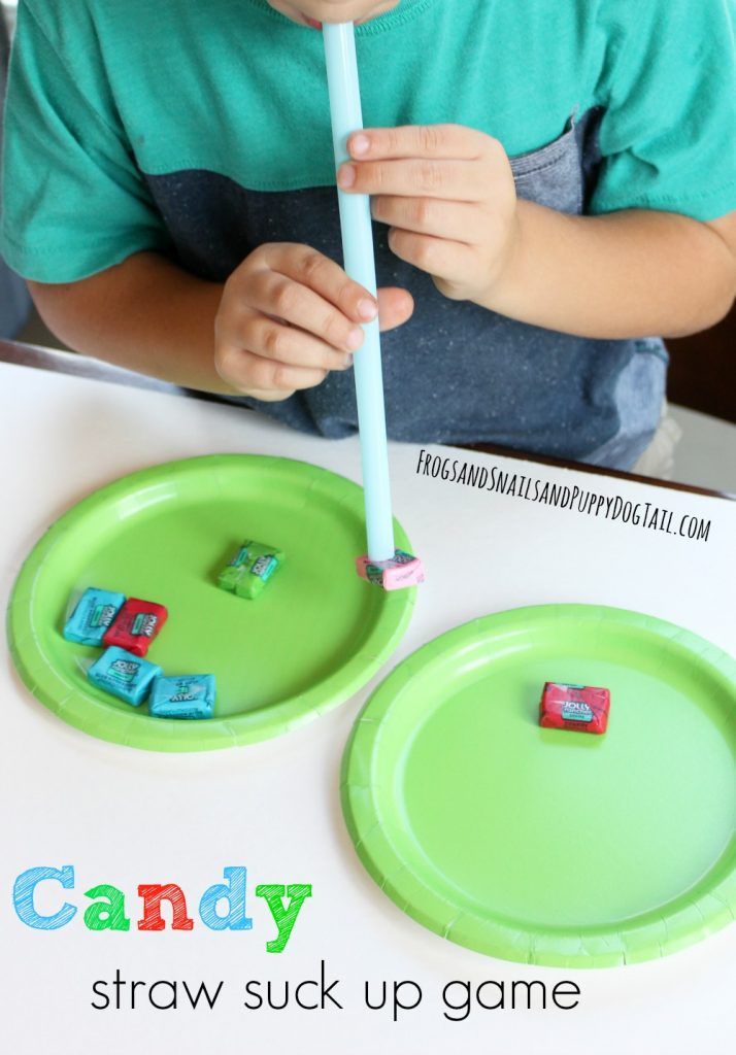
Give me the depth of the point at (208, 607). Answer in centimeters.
Approx. 76.5 cm.
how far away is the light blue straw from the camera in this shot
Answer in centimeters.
Approx. 68.4 cm.
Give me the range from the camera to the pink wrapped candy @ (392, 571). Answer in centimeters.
Approx. 74.3 cm.
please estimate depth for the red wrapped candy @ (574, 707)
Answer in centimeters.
Approx. 70.0 cm.
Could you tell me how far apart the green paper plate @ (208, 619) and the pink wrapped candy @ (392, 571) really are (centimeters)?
Approx. 8.4 cm.
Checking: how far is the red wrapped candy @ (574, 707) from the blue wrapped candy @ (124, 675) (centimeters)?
Approx. 18.6 cm.
